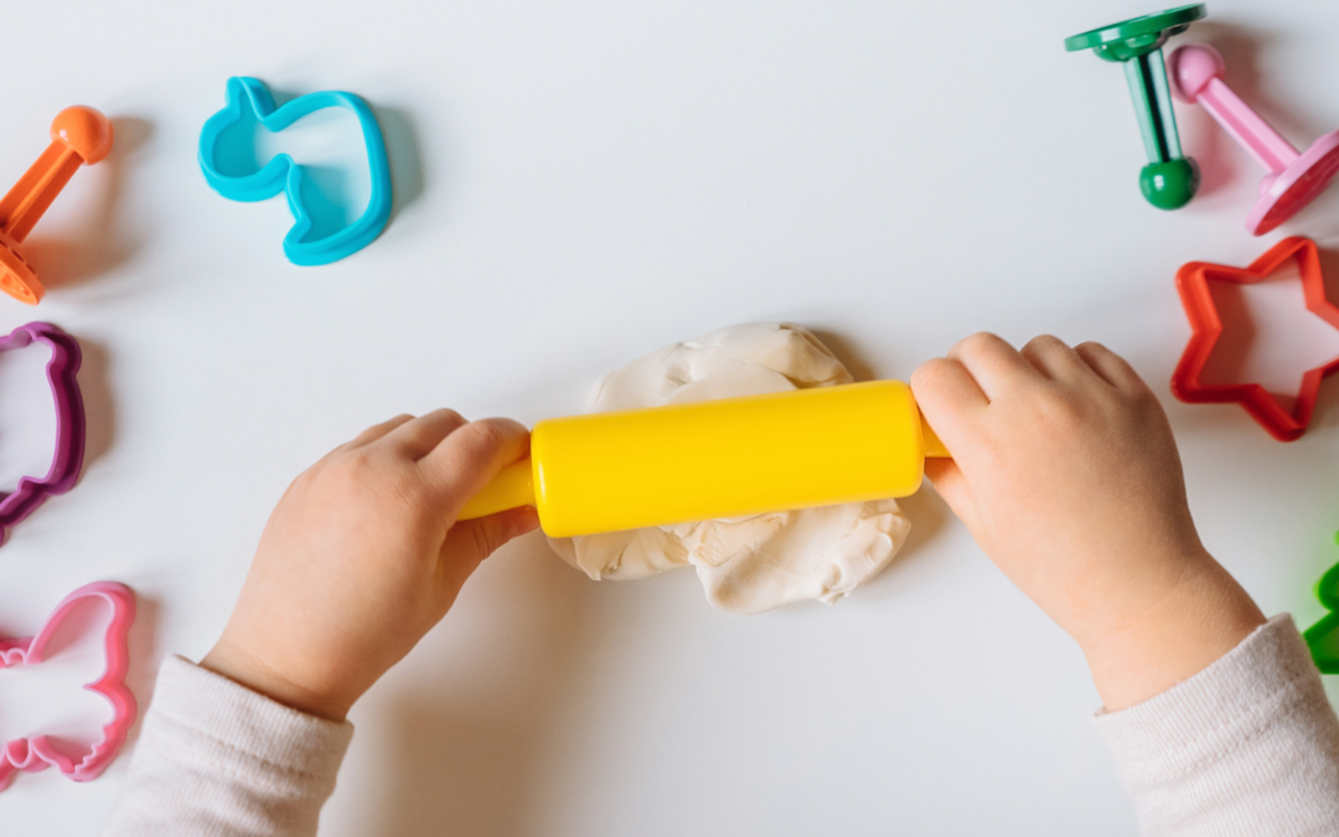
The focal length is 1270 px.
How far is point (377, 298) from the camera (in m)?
0.416
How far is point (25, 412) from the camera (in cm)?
41.6
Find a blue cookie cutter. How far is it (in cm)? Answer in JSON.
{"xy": [294, 170], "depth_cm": 41.4}
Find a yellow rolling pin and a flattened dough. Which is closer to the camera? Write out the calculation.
Yellow rolling pin: pixel (718, 461), depth ~ 34.4 cm
Flattened dough: pixel (755, 540), depth ~ 38.6 cm
Comparison: 34.4 < 38.6
Closer to the camera: yellow rolling pin
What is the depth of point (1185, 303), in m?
0.404
